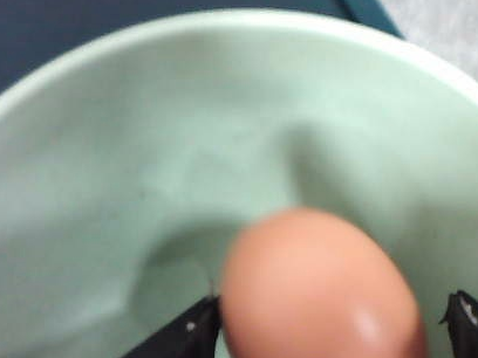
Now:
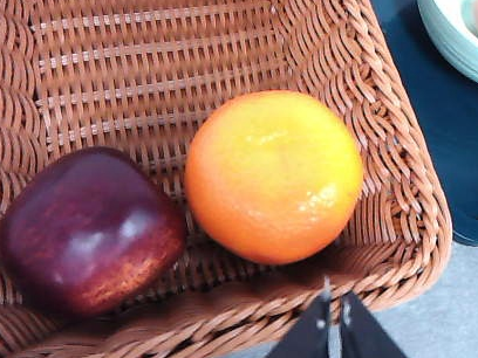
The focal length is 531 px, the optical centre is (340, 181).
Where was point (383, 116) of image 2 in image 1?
out of view
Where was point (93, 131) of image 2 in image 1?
out of view
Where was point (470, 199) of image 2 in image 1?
out of view
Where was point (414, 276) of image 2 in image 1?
out of view
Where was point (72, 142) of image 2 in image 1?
out of view
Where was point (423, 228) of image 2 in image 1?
out of view
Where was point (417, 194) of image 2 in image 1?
out of view
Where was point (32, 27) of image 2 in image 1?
out of view
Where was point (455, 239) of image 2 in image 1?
out of view
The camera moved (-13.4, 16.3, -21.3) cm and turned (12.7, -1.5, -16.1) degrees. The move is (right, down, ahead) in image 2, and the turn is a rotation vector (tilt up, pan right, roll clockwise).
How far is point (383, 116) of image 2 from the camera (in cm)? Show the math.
Match in image 1: out of view, so can't triangulate
Depth by eye ≈ 24.6 cm
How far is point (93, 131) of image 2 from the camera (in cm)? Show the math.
Match in image 1: out of view, so can't triangulate
Depth by eye ≈ 26.6 cm
